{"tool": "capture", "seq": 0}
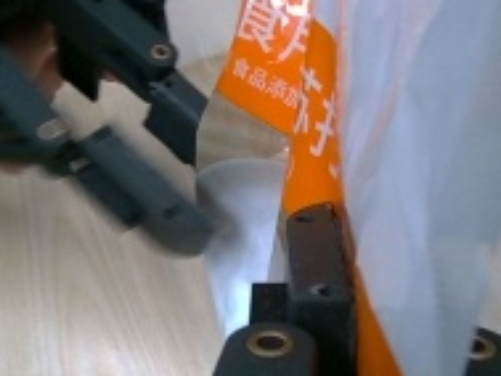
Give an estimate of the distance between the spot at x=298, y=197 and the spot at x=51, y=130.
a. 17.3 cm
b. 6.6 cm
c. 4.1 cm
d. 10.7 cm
b.
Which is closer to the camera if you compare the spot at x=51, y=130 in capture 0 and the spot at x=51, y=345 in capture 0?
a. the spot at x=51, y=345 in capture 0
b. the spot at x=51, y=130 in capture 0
b.
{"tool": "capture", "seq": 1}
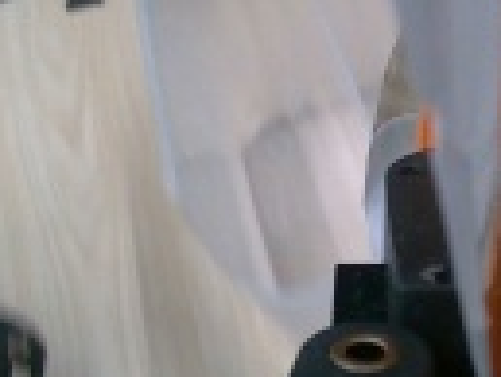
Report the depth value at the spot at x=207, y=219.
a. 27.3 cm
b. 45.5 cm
a.
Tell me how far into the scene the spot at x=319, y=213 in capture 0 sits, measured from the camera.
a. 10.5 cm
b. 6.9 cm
a.
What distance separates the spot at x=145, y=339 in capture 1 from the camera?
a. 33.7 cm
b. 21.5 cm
a.
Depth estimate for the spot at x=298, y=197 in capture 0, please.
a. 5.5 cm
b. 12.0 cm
b.
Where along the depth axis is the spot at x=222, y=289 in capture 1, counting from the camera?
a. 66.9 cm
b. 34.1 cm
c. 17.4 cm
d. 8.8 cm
b.
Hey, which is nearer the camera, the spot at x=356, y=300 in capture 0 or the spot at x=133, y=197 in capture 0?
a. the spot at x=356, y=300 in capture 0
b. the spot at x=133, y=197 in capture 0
a.
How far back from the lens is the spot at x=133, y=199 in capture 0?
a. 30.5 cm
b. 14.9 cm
b.
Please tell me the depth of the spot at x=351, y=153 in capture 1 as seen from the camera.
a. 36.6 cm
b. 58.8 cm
a.
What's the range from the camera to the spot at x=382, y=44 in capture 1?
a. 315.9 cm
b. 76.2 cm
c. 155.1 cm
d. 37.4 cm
d.
